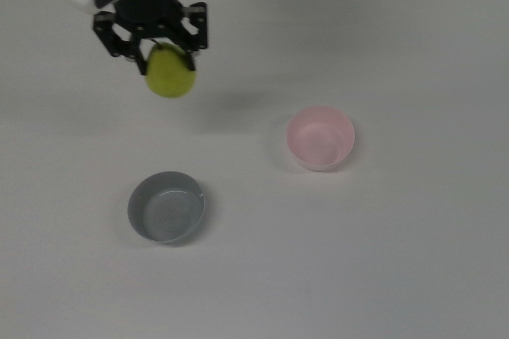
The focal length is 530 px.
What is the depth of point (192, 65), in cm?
74.4
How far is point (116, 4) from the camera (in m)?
0.61
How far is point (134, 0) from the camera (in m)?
0.60
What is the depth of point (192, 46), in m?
0.71
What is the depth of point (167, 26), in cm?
66.5
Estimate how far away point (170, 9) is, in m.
0.64
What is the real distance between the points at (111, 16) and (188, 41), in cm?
9.9
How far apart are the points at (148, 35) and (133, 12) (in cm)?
6.8
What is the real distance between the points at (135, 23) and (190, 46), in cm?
7.8
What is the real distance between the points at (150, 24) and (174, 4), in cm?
4.6
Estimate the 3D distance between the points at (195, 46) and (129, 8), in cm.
12.0
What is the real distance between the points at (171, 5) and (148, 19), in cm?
3.5
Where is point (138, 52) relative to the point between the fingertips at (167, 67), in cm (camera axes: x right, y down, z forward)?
-2.8, -1.3, -3.3
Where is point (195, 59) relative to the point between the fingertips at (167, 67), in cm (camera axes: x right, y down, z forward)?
4.3, -0.8, -1.4
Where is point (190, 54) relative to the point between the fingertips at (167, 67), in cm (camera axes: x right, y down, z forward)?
3.9, -1.3, -2.5
